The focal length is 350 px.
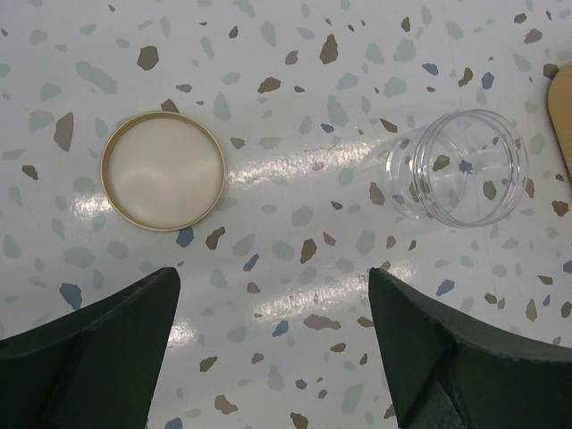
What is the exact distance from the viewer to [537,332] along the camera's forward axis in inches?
12.74

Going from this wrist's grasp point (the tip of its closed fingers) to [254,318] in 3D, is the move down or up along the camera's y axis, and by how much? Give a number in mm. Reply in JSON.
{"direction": "down", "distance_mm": 55}

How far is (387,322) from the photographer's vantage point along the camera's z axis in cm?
11.9

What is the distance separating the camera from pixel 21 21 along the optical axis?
0.785 ft

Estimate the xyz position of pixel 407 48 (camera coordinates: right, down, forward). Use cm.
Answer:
(9.9, -14.4, 29.5)

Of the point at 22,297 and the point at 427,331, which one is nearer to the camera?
the point at 427,331

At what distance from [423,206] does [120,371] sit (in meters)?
0.266

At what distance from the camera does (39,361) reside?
0.212ft

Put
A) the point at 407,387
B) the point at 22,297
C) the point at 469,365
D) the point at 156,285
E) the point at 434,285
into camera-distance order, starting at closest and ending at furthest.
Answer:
the point at 469,365
the point at 407,387
the point at 156,285
the point at 22,297
the point at 434,285

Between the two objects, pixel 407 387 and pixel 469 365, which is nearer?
pixel 469 365

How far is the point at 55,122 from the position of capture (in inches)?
9.61

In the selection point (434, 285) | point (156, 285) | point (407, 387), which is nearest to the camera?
point (407, 387)

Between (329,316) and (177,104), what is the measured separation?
8.03 inches

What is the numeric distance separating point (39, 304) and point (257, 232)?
6.38 inches

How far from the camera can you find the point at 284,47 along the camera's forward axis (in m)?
0.275

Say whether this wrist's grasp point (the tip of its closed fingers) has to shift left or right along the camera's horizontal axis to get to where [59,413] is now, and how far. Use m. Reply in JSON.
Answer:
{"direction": "left", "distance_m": 0.039}

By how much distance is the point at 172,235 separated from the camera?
0.854ft

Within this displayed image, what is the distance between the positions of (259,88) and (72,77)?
0.134m

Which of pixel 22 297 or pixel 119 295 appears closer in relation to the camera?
pixel 119 295

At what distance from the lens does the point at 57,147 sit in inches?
9.62

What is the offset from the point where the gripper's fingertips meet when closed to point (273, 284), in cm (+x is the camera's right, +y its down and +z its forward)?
(-0.7, 2.9, 12.7)

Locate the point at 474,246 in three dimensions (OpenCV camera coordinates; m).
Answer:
(0.163, 0.026, 0.310)

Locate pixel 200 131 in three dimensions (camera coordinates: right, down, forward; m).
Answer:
(-0.068, -0.064, 0.261)

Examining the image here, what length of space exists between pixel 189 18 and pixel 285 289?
220 mm

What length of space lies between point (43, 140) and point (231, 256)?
0.510 ft

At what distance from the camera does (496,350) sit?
0.063m

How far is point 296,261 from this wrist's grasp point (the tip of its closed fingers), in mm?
131
